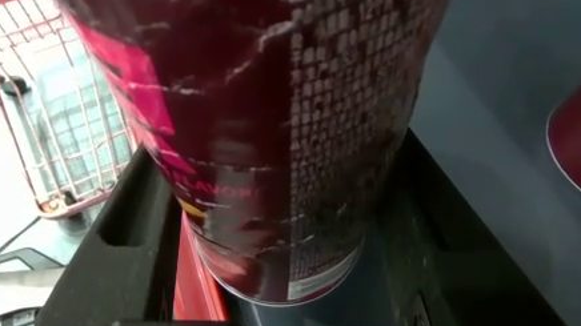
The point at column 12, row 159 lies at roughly 113 cm from the camera.
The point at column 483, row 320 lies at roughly 8 cm from the camera.
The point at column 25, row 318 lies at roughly 81 cm from the camera.
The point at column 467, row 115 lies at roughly 22 cm from the camera.
